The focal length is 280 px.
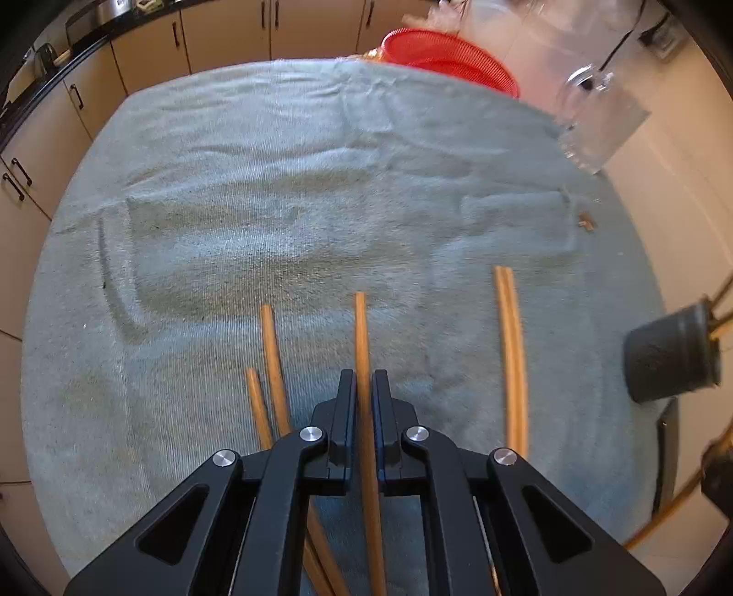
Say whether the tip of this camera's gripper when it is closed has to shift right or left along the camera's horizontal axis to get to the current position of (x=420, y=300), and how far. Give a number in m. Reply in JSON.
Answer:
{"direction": "right", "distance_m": 0.031}

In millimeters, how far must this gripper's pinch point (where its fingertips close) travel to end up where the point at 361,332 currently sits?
23

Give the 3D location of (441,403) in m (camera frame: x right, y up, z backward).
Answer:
(0.041, -0.051, -0.137)

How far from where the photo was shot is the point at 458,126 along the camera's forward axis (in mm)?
225

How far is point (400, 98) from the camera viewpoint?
0.227 metres

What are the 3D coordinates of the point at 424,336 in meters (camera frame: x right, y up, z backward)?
(0.032, -0.016, -0.147)

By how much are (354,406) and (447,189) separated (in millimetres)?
166

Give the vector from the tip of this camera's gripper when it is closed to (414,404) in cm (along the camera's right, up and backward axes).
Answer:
(2.6, -1.5, -0.4)

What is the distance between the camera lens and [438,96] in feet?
0.799

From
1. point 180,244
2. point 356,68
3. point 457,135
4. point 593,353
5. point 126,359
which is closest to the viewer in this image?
point 126,359

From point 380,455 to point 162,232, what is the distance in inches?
6.82

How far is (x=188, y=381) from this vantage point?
0.386 feet

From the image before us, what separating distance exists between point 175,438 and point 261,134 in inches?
8.41

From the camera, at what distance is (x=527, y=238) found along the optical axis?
0.188 m

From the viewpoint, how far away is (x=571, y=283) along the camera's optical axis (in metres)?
0.184

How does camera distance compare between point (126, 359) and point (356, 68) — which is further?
point (356, 68)

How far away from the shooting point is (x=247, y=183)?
0.162 metres

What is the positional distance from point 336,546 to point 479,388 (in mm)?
115

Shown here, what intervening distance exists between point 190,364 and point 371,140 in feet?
0.653

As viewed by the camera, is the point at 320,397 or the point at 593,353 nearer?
the point at 320,397

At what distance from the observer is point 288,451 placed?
70 mm

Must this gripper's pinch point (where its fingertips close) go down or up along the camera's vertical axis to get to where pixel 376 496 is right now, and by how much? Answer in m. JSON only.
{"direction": "down", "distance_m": 0.058}

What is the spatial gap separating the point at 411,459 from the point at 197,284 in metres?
0.134

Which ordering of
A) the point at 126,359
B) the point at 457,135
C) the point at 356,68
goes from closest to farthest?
1. the point at 126,359
2. the point at 457,135
3. the point at 356,68

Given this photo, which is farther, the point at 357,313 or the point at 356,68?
the point at 356,68

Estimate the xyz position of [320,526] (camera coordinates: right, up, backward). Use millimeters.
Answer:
(-21, -107, -105)

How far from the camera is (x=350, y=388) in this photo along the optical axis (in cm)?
10.3
